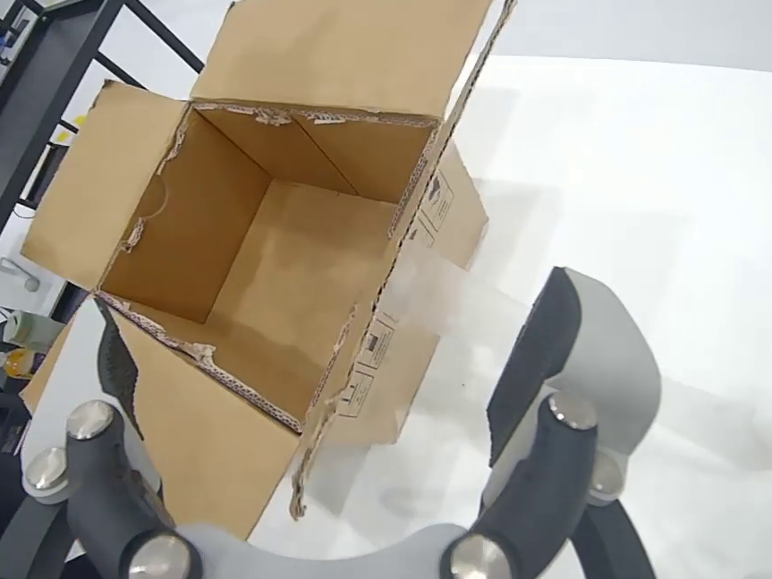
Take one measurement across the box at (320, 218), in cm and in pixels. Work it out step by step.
Actual size ≈ 41.6 cm
Endpoints: (216, 38), (417, 386)
Size in pixels = √((417 − 216)² + (386 − 38)²) = 402 px
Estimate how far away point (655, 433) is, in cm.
30.7
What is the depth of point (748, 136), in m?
0.336
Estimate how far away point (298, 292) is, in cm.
50.1
